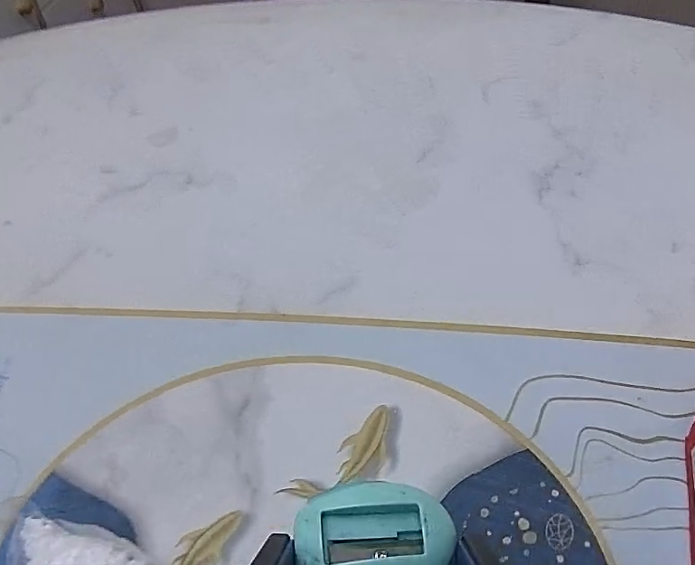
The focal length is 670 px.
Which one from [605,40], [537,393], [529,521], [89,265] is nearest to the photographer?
[529,521]

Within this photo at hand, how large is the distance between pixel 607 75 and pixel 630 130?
0.057 meters

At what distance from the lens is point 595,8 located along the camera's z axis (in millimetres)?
1077

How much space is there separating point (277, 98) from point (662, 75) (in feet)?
0.789

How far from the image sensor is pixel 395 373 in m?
0.263

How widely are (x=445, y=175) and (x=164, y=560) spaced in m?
0.222

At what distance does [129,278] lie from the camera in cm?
31.7

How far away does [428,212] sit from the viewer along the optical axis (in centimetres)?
32.0

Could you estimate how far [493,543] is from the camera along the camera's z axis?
0.702ft

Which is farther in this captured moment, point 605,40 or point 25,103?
point 25,103

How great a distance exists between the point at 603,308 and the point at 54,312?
254 millimetres

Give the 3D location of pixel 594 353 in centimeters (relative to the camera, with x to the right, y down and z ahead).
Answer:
(9.9, 2.6, 25.9)

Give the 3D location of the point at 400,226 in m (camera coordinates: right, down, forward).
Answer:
(0.025, -0.026, 0.316)

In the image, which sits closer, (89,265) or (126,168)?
(89,265)

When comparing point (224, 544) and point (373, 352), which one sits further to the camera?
point (373, 352)

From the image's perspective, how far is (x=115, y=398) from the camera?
0.273 metres

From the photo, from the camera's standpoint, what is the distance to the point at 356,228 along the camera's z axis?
319mm

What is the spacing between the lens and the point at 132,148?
387mm

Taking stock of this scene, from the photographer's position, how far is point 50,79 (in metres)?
0.471

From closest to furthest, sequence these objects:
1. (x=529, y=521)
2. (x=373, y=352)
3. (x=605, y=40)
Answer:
1. (x=529, y=521)
2. (x=373, y=352)
3. (x=605, y=40)

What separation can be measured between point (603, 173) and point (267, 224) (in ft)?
0.560

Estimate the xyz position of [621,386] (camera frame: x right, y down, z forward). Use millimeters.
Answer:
(107, 38, 248)

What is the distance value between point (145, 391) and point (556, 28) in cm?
35.0
